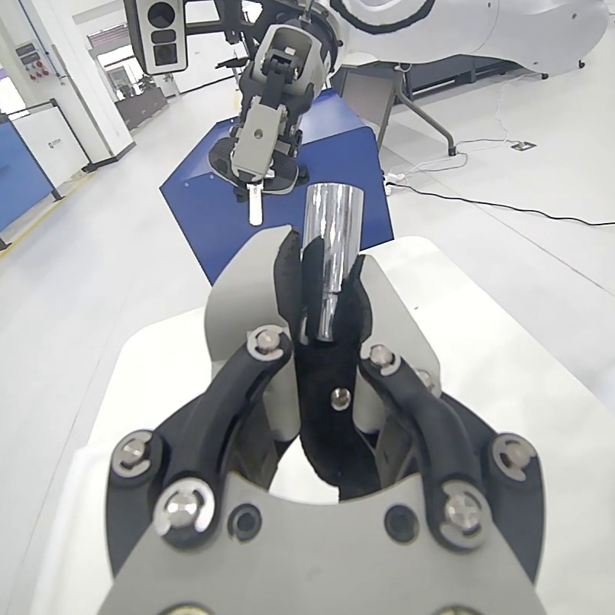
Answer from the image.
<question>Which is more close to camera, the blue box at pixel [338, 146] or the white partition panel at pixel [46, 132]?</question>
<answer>blue box</answer>
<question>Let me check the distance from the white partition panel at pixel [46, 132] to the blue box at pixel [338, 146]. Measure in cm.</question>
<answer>599.6</answer>
